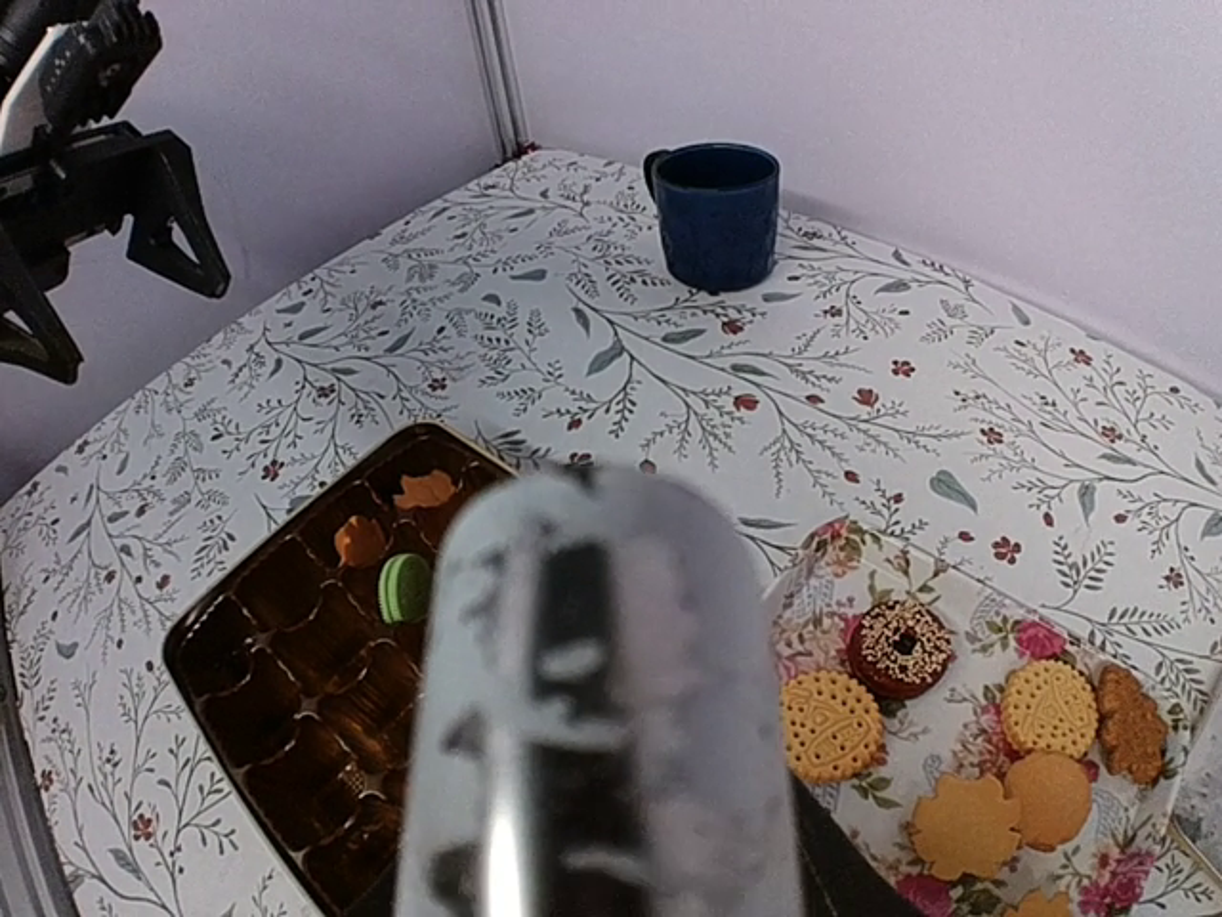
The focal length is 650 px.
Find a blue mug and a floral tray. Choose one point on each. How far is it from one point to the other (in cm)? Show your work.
Blue mug: at (715, 191), depth: about 39.0 cm
Floral tray: at (850, 568), depth: about 29.2 cm
Gap across the image: about 22.6 cm
Depth gap = 39.0 - 29.2 = 9.8 cm
Total distance = sqrt(gap across the image^2 + depth gap^2) = sqrt(22.6^2 + 9.8^2) = 24.6 cm
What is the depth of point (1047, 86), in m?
0.33
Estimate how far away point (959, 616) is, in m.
0.27
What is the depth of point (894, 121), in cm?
43.1
